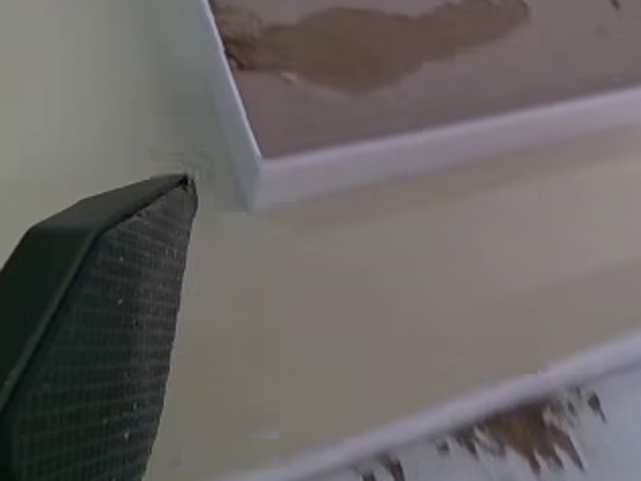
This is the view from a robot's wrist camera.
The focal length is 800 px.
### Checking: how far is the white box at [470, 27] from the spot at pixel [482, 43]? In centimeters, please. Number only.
0.7

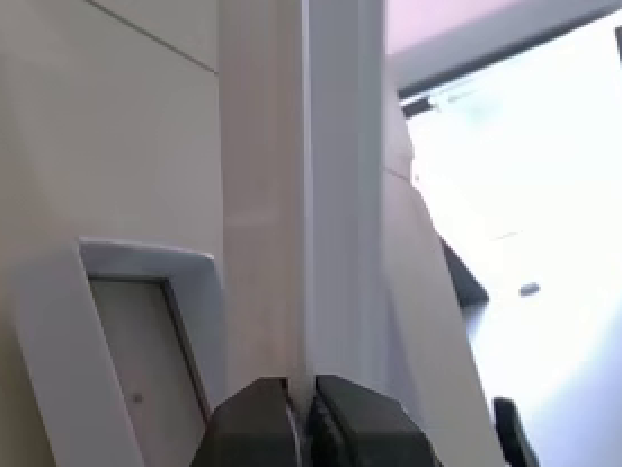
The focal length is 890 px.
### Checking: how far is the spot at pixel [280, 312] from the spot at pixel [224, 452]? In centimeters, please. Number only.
2.4

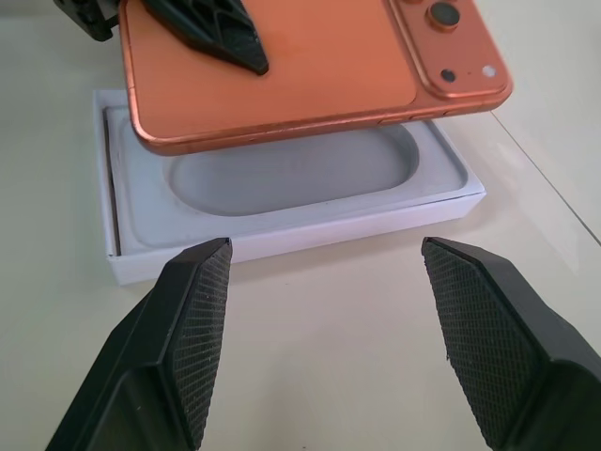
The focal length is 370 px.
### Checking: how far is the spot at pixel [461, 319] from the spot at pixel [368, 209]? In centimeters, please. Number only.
11.3

